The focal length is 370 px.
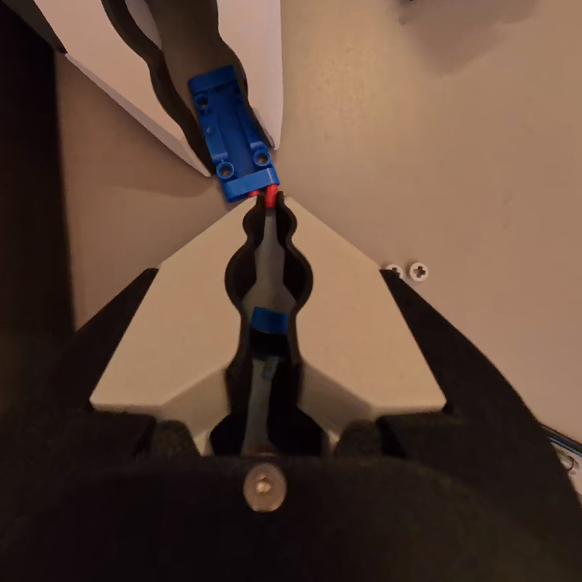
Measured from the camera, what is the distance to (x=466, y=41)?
5.92 inches

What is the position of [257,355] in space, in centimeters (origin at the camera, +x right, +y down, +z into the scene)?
(-1.4, 2.3, 15.1)

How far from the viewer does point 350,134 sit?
0.494 ft

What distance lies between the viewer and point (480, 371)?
75 millimetres

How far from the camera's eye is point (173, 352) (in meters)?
0.07

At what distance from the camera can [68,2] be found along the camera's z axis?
0.09 m

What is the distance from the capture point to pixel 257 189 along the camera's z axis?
0.475 feet

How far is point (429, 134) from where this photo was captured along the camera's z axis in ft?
0.50

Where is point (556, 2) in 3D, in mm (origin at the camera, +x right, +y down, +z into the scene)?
(117, -129, 151)

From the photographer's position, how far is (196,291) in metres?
0.09

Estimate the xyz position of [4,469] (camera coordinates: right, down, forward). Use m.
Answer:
(-0.043, 0.026, 0.057)

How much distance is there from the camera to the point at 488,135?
0.15 meters

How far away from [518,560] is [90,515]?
52 millimetres
